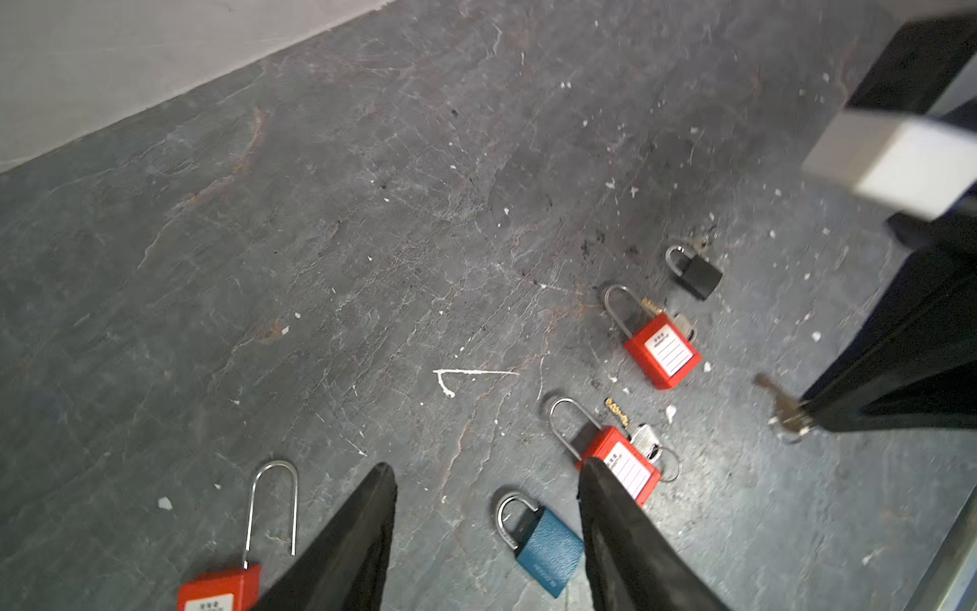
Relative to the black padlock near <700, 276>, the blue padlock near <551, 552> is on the left in the image.
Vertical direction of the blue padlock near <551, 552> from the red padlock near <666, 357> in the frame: down
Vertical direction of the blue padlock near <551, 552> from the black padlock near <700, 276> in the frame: down
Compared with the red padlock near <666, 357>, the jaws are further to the left in the image.
